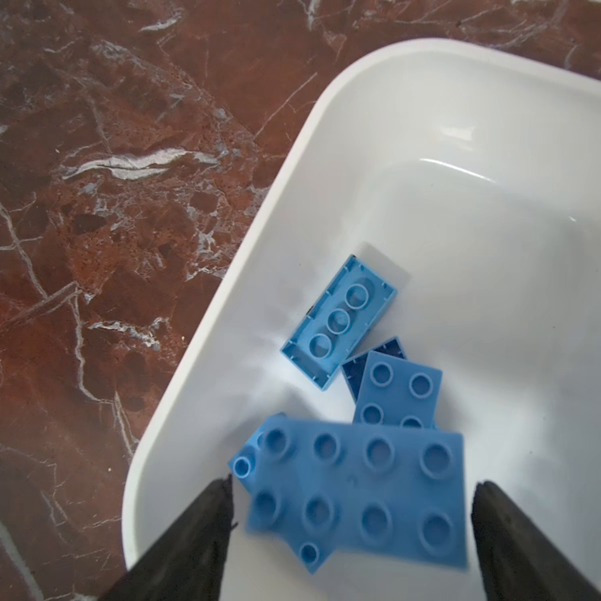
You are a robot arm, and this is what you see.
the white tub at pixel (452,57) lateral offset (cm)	4.2 to the right
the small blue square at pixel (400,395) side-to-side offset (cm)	2.0 to the right
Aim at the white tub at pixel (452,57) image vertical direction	up
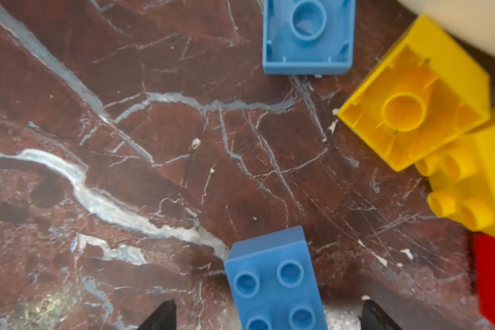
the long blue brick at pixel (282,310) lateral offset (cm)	0.6 to the right
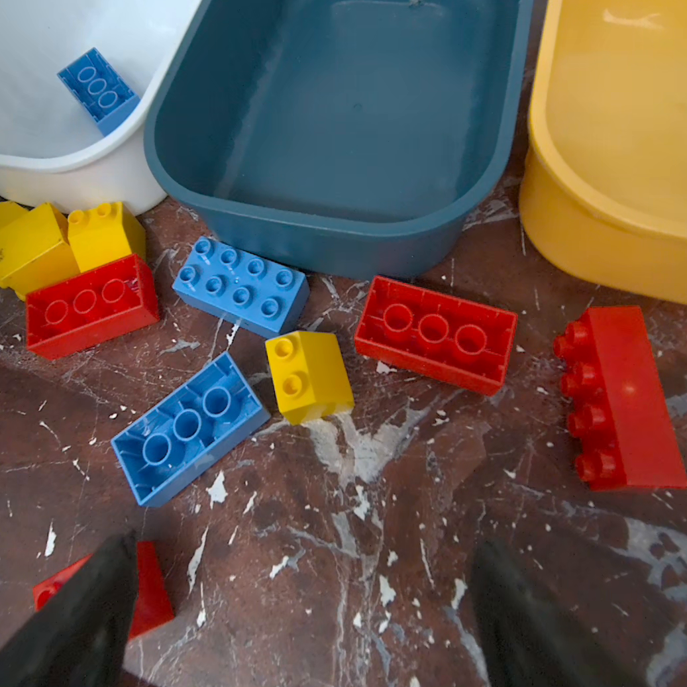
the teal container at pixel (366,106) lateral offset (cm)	3.9 to the right
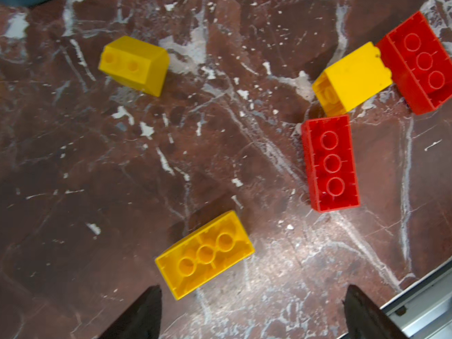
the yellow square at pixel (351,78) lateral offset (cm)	7.0 to the right
